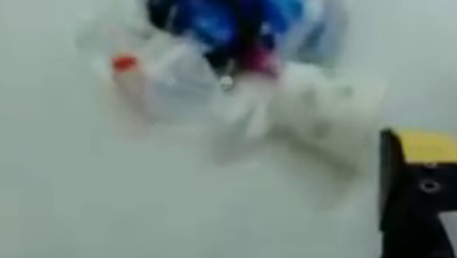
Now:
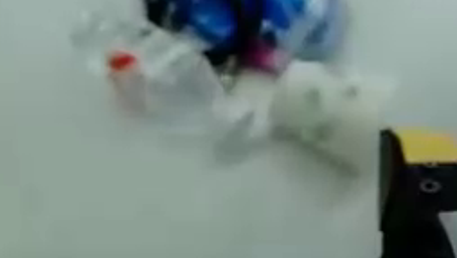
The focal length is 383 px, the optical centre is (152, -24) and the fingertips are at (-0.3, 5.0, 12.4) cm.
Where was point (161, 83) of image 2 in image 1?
[162, 84]
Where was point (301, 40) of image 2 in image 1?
[298, 42]
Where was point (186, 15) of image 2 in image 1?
[187, 18]
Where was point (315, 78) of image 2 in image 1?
[312, 79]
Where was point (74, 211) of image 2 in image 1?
[76, 209]
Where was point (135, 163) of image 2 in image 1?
[137, 162]
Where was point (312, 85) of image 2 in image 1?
[308, 86]
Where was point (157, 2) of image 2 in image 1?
[159, 6]
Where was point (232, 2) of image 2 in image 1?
[232, 6]
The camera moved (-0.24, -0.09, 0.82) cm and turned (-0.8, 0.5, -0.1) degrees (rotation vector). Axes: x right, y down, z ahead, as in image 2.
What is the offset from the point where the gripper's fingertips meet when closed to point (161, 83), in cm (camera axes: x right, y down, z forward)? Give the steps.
Match in image 1: (162, 84)
Lens distortion: small
Corrected for the turn = (162, 84) rotated by (0.8, -0.5, 0.1) degrees = (158, 78)
Parallax in y = 78 - 83 = -5 px, too small to triangulate
Estimated depth ≈ 27.1 cm
Right of the camera = (x - centre x) * depth / focal length = (161 - 152) * 27.1 / 383 = 0.6 cm
Down from the camera = (y - centre y) * depth / focal length = (83 - (-24)) * 27.1 / 383 = 7.6 cm
Offset = (right, down, depth) - fingertips = (0.6, 7.6, 27.1) - (-0.3, 5.0, 12.4) = (0.9, 2.6, 14.7) cm
Between the fingers? no
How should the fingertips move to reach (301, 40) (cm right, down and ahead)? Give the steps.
Match in image 1: (298, 42)
Lens distortion: too large to triangulate
Estimated depth ≈ 32.3 cm
Right of the camera ≈ 13.4 cm
Down from the camera ≈ 5.7 cm
Offset = (right, down, depth) - fingertips = (13.4, 5.7, 32.3) - (-0.3, 5.0, 12.4) = (13.7, 0.7, 19.9) cm
Between the fingers? no
